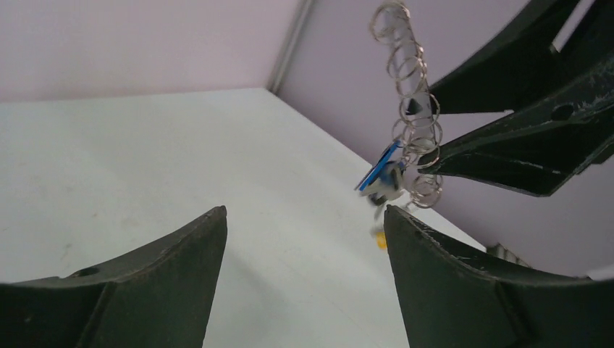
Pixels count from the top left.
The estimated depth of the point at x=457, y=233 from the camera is 27 inches.
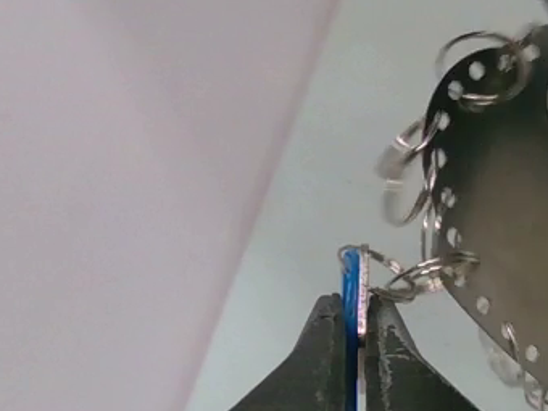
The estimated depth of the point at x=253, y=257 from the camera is 29 inches.
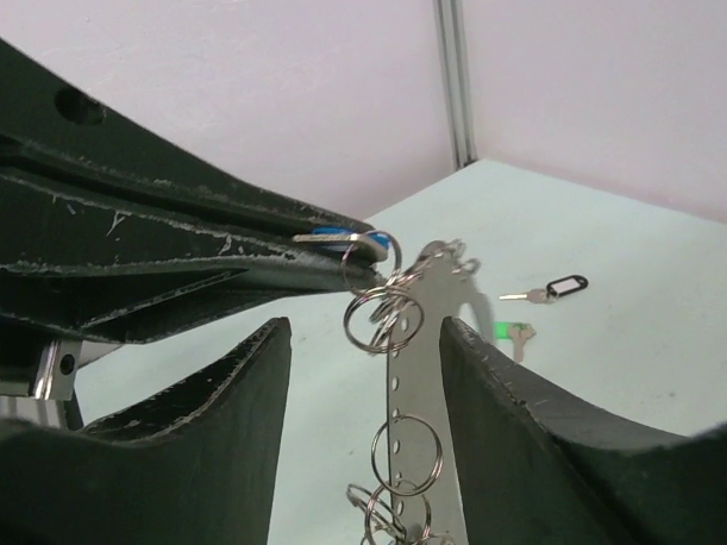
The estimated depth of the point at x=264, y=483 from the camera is 4 inches.
